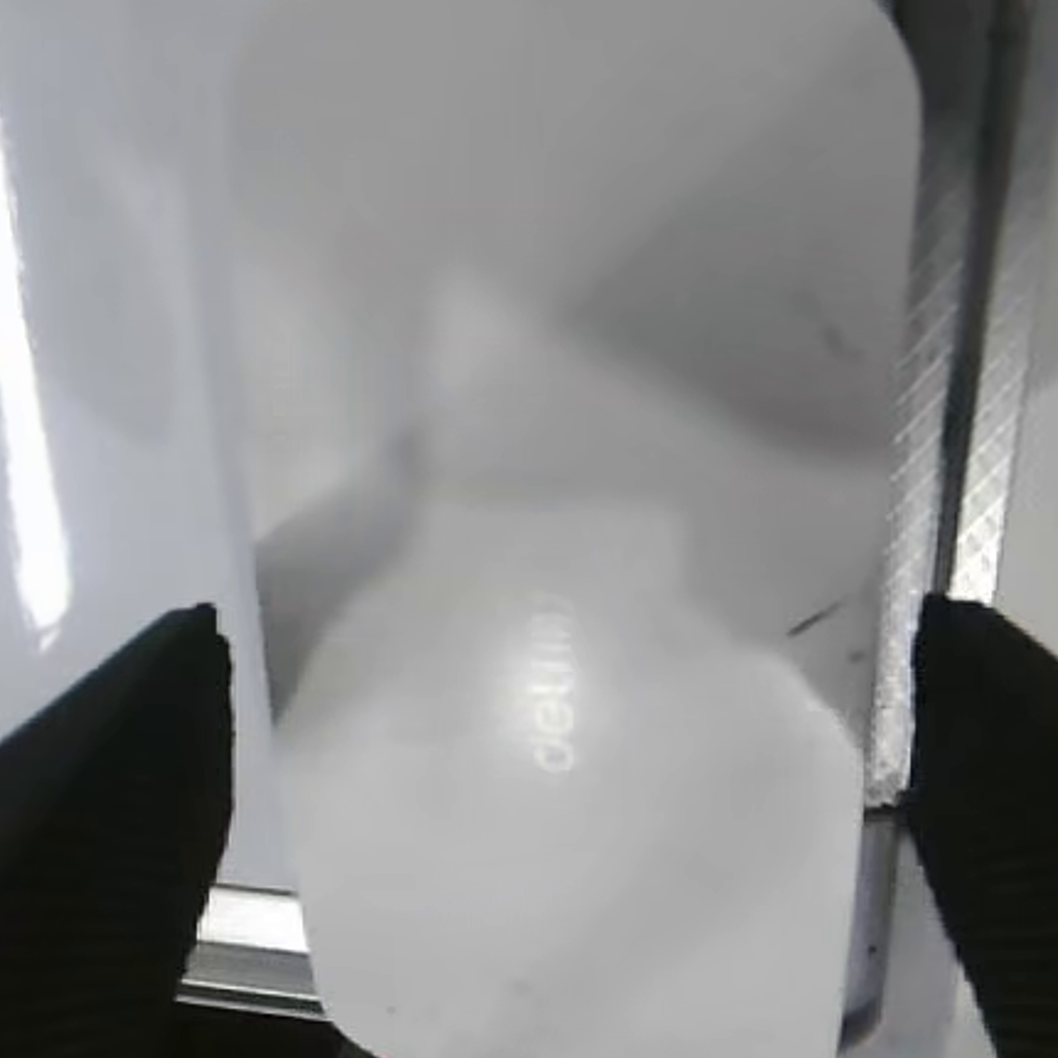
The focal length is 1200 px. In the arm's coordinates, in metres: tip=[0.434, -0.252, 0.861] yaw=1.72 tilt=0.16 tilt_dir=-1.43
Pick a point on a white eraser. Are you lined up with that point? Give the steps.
White eraser: at (572, 500)
Where the gripper would land: (564, 680)
Error right in the picture ≈ 0.000 m
Error up in the picture ≈ 0.021 m
Picture right, in the arm's axes = (cos(yaw), sin(yaw)) = (cos(1.72), sin(1.72)) = (-0.149, 0.989)
Picture up, in the arm's axes = (-sin(yaw), cos(yaw)) = (-0.989, -0.149)
Move = error right · picture right + error up · picture up = 0.000 · (-0.149, 0.989) + 0.021 · (-0.989, -0.149) = (-0.021, -0.003) m
New position = tip + move = (0.434, -0.252) + (-0.021, -0.003) = (0.413, -0.255) m
Distance to move = √((-0.021)² + (-0.003)²) = 0.021 m
Lined up (within 0.02 m)? 0.021 ≥ 0.02, so no
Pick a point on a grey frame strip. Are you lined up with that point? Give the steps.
Grey frame strip: at (931, 399)
Where the gripper would land: (564, 680)
Error right in the picture ≈ 0.036 m
Error up in the picture ≈ 0.021 m
Picture right, in the arm's axes = (cos(yaw), sin(yaw)) = (cos(1.72), sin(1.72)) = (-0.149, 0.989)
Picture up, in the arm's axes = (-sin(yaw), cos(yaw)) = (-0.989, -0.149)
Move = error right · picture right + error up · picture up = 0.036 · (-0.149, 0.989) + 0.021 · (-0.989, -0.149) = (-0.026, 0.032) m
New position = tip + move = (0.434, -0.252) + (-0.026, 0.032) = (0.408, -0.220) m
Distance to move = √((-0.026)² + 0.032²) = 0.041 m
Lined up (within 0.02 m)? 0.041 ≥ 0.02, so no
